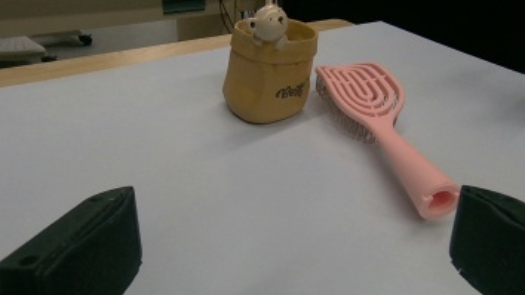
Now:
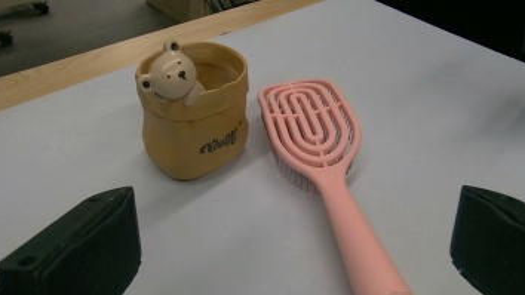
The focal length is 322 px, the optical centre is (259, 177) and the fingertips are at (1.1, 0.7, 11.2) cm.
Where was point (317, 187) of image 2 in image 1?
[369, 130]
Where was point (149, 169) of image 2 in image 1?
[225, 115]
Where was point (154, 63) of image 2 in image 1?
[259, 10]
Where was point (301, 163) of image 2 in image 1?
[357, 112]
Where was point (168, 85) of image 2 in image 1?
[268, 27]
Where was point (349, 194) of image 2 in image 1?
[397, 134]
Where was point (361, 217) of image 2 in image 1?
[409, 146]
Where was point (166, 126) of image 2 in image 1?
[254, 69]
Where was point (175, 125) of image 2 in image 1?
[263, 67]
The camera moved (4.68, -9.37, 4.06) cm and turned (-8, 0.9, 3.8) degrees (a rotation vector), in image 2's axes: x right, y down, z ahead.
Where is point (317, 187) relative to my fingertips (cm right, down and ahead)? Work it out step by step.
Match in image 1: (369, 130)
Lens distortion: small
Corrected for the turn = (369, 130) rotated by (8, -0.9, -3.8) degrees = (362, 76)
Disparity in y = 76 − 187 = -111 px
Pixels from centre = 76 − 177 = -101 px
Depth = (focal length × move down − pixels from centre × move ahead) / disparity = (322 × (-9.37) − (-101) × 4.06) / (-111) = (-3017.14 − (-410.06)) / (-111) = -2607.08 / (-111) = 23.5 cm
Right of the camera = (x − centre x) × depth / focal length = (317 − 259) × 23.5 / 322 = 4.2 cm
Down from the camera = (y − centre y) × depth / focal length = (187 − 177) × 23.5 / 322 = 0.7 cm
Offset = (right, down, depth) − fingertips = (4.2, 0.7, 23.5) − (1.1, 0.7, 11.2) = (3.1, 0.0, 12.3) cm
Would the fingertips close on that exact spot? no
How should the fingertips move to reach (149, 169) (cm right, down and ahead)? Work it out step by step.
Match in image 1: (225, 115)
Lens distortion: small
Corrected for the turn = (225, 115) rotated by (8, -0.9, -3.8) degrees = (213, 69)
Disparity in y = 69 − 169 = -100 px
Pixels from centre = 69 − 177 = -108 px
Depth = (focal length × move down − pixels from centre × move ahead) / disparity = (322 × (-9.37) − (-108) × 4.06) / (-100) = (-3017.14 − (-438.48)) / (-100) = -2578.66 / (-100) = 25.8 cm
Right of the camera = (x − centre x) × depth / focal length = (149 − 259) × 25.8 / 322 = -8.8 cm
Down from the camera = (y − centre y) × depth / focal length = (169 − 177) × 25.8 / 322 = -0.6 cm
Offset = (right, down, depth) − fingertips = (-8.8, -0.6, 25.8) − (1.1, 0.7, 11.2) = (-9.9, -1.3, 14.6) cm
Would the fingertips close on that exact spot? no
